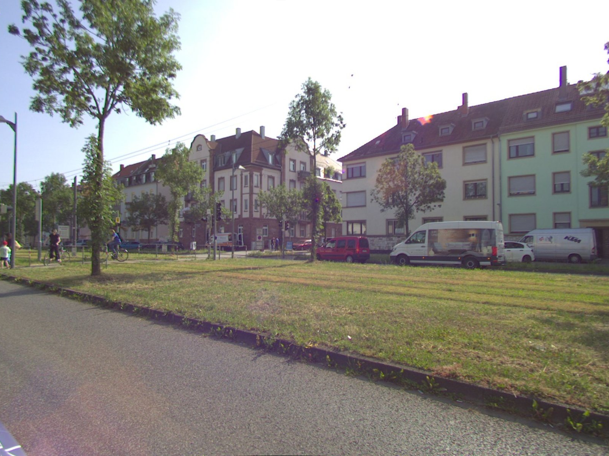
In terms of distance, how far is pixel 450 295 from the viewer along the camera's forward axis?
872 centimetres

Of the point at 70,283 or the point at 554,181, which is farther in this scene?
the point at 554,181

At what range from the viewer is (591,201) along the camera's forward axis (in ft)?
97.9

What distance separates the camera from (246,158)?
2131 inches

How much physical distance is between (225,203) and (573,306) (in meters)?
51.8

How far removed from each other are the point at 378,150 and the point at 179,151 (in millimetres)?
22107

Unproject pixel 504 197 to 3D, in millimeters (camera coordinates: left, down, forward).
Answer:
(-16996, -2509, 33408)

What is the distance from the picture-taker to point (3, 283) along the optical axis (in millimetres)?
11988

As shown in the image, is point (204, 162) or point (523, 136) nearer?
point (523, 136)

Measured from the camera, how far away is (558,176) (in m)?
31.3

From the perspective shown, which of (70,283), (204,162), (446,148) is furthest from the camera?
(204,162)

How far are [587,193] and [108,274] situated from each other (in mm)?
33115

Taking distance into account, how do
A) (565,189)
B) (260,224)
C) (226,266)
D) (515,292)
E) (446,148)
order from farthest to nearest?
(260,224) → (446,148) → (565,189) → (226,266) → (515,292)

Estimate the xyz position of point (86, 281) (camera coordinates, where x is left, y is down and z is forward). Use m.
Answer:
(6.36, 1.52, 10.70)

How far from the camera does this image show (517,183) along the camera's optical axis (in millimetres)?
33004

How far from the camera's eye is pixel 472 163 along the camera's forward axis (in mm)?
35285

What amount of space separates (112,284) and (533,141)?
33.7 metres

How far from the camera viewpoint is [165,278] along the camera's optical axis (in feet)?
40.5

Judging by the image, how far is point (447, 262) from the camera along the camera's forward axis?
20.6 meters

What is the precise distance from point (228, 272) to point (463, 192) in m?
27.3

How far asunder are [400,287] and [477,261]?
36.7 ft

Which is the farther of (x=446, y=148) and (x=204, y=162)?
(x=204, y=162)

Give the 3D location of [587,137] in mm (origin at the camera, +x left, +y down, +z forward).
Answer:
(-21373, -6657, 30002)
